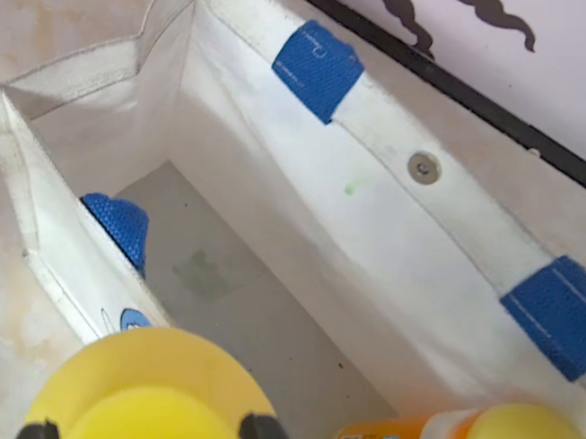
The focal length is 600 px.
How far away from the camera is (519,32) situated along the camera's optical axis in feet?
1.902

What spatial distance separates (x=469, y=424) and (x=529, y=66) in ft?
1.271

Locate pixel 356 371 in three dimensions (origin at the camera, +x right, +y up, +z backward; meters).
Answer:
(0.039, -0.100, -0.491)

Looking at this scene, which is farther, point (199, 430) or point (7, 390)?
point (7, 390)

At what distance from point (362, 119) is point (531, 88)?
370mm

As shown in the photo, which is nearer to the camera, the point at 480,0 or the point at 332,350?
the point at 332,350

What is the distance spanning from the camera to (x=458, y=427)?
31.6 centimetres

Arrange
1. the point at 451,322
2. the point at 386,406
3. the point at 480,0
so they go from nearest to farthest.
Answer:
1. the point at 451,322
2. the point at 386,406
3. the point at 480,0

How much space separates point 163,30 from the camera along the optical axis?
295 millimetres

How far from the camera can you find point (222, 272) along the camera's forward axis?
48.4 cm

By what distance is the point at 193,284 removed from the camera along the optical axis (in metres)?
0.476

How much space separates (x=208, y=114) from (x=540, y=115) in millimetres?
372

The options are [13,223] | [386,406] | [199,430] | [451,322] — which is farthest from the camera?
[386,406]

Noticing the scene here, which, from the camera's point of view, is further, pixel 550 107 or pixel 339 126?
pixel 550 107

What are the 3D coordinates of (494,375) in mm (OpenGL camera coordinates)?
(89, -65, -333)

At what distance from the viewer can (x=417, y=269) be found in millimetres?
331

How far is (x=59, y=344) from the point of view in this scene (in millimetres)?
434

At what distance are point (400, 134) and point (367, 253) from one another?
0.073 metres

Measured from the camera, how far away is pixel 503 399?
0.336 meters

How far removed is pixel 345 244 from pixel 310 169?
0.144 feet

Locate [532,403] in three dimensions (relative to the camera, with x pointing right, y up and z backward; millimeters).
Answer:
(101, -73, -321)

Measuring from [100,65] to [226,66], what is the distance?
0.090m

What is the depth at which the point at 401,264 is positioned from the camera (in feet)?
1.102
